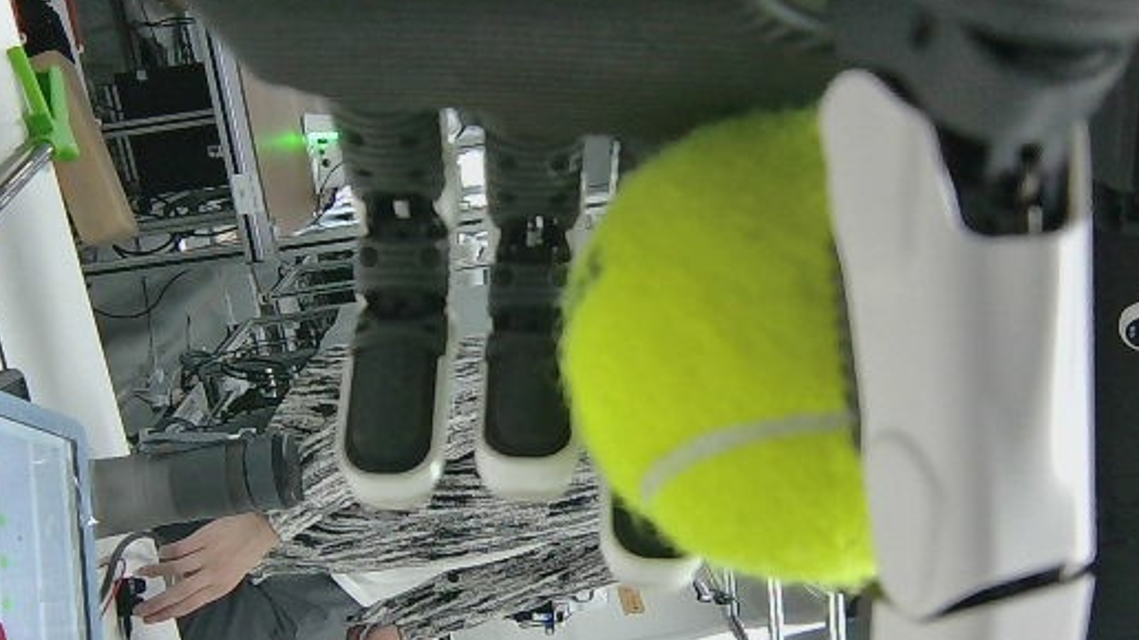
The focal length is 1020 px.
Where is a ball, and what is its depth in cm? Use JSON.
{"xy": [725, 347], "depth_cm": 10.0}
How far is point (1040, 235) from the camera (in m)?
0.07
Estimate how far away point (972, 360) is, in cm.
7.3
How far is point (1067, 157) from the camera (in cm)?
7.0
